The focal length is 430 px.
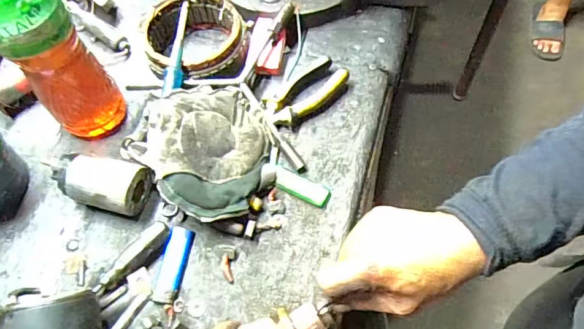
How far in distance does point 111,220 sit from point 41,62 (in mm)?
175

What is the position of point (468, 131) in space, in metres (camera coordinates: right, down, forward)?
(0.608, -0.113, 1.485)

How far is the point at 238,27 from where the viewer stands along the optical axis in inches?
20.47

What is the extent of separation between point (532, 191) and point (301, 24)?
0.356 m

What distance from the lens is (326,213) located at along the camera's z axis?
477 mm

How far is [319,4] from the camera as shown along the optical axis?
56.7 centimetres

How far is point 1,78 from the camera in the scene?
50.0 centimetres

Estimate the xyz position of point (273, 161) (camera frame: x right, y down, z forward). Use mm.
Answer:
(-22, -4, 502)

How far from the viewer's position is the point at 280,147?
49.8cm

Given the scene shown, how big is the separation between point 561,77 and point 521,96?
142 mm

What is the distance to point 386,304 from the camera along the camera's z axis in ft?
1.180

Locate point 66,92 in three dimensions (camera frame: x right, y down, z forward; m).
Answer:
(-0.237, -0.076, 0.455)

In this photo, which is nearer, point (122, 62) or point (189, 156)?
point (189, 156)

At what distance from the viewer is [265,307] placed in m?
0.439

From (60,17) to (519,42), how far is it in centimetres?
151.8

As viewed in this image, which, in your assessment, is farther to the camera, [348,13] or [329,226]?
[348,13]

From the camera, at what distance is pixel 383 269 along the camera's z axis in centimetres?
33.6

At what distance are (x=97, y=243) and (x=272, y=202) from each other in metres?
0.193

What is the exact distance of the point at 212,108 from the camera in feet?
1.582

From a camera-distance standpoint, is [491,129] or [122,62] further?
[491,129]

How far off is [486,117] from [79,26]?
1.314 meters

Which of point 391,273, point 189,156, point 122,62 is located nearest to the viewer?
point 391,273

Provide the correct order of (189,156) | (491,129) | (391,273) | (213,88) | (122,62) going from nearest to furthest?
(391,273) < (189,156) < (213,88) < (122,62) < (491,129)
